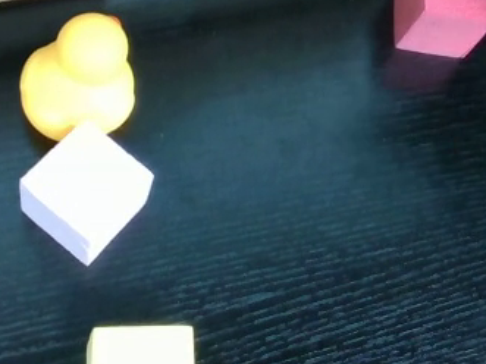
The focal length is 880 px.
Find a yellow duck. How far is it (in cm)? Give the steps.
Location: (75, 81)
Endpoints: (21, 84), (129, 68)
Size in pixels = √((129 - 21)² + (84 - 68)²) = 109 px
Real size ≈ 4.5 cm
Depth = focal length × real size / size in pixels = 880 × 4.5 / 109 = 36.3 cm
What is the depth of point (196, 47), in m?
0.42
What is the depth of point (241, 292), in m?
0.37
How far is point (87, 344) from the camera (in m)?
0.35
